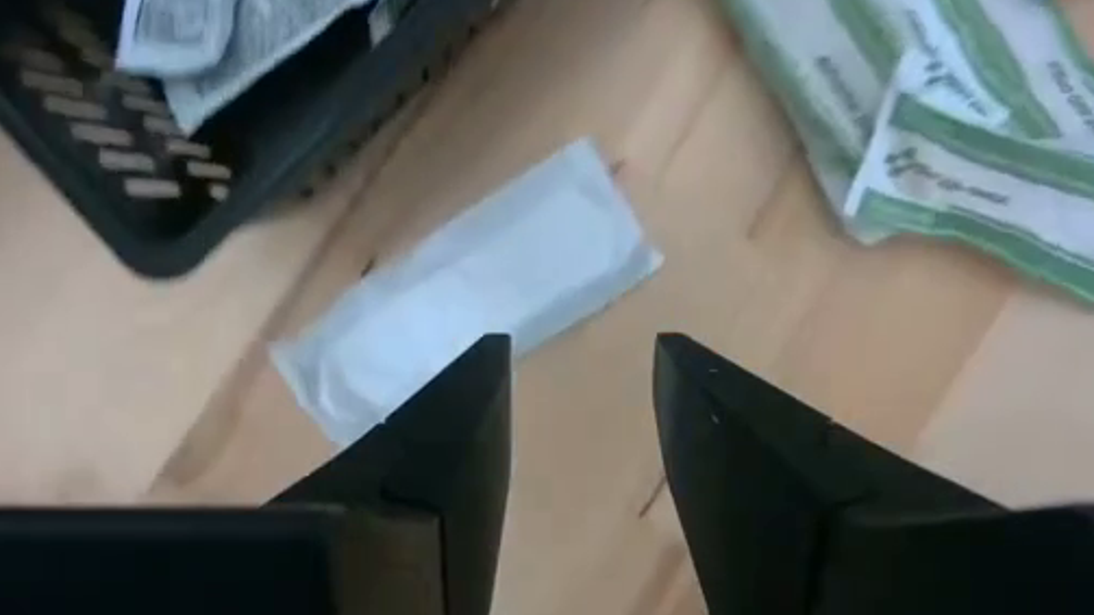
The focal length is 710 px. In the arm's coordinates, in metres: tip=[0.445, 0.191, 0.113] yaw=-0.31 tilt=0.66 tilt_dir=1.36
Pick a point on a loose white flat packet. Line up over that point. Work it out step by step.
Loose white flat packet: pixel (464, 285)
Spot straight below the gripper: (586, 399)
Error right in the picture ≈ -0.026 m
Error up in the picture ≈ 0.025 m
Picture right, in the arm's axes = (cos(yaw), sin(yaw)) = (cos(-0.31), sin(-0.31)) = (0.952, -0.305)
Picture up, in the arm's axes = (-sin(yaw), cos(yaw)) = (0.305, 0.952)
Move = error right × picture right + error up × picture up = -0.026 × (0.952, -0.305) + 0.025 × (0.305, 0.952) = (-0.017, 0.032) m
Goal = tip + move = (0.445, 0.191) + (-0.017, 0.032) = (0.428, 0.223) m
Length of the move = √((-0.017)² + 0.032²) = 0.036 m
Already lined up (within 0.02 m)? 0.036 ≥ 0.02, so no
